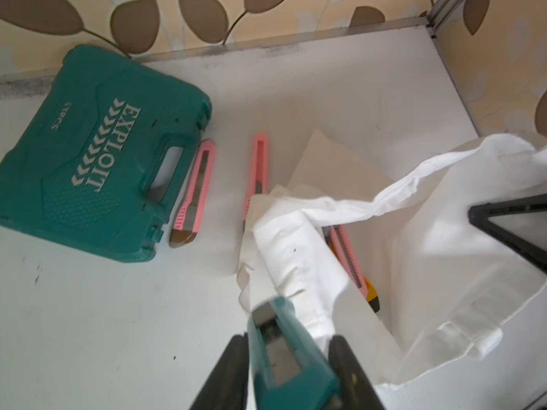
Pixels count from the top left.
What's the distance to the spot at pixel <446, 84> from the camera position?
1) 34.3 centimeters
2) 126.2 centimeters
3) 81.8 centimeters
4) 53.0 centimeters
4)
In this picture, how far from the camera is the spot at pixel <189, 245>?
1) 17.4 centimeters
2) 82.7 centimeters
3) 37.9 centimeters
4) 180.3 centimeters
3)
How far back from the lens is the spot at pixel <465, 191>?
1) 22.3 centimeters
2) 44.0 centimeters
1)
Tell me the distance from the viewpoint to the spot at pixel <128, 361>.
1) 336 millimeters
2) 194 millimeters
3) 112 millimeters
1)
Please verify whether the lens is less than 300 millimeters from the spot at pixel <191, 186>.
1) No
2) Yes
1)
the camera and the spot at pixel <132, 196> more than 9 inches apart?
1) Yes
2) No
1)
